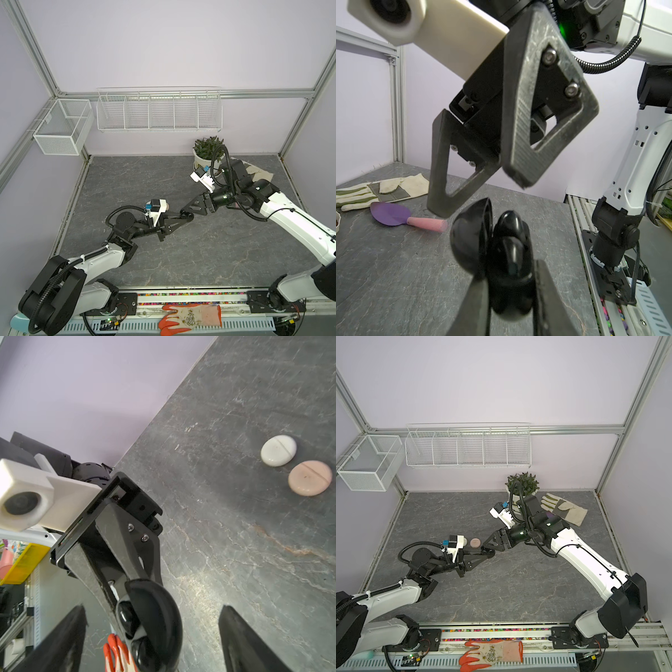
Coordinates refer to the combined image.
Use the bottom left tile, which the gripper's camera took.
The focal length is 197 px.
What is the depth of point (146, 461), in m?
0.565
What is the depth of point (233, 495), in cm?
36.8
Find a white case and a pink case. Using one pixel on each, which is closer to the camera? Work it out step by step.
White case: pixel (278, 450), depth ≈ 32.1 cm
Pink case: pixel (310, 478), depth ≈ 28.1 cm
Compare the depths: 28.1 < 32.1
Closer to the camera: pink case
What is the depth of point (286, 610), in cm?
27.0
